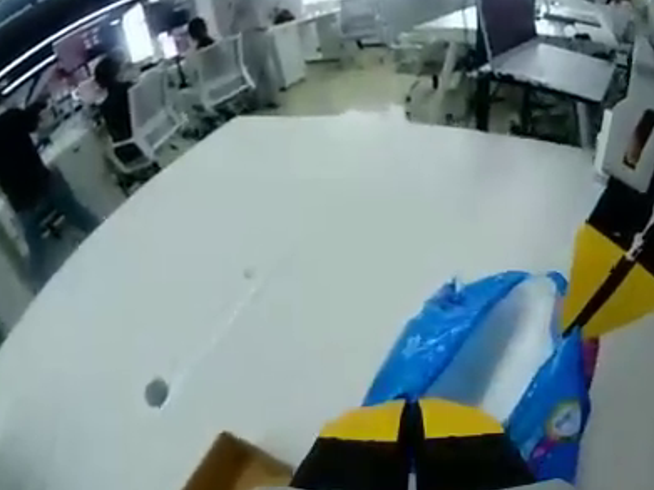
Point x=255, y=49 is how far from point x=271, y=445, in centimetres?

It's about 344.1 cm.

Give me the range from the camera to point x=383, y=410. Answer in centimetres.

9.9 cm or so.

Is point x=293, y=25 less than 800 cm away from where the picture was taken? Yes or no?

yes

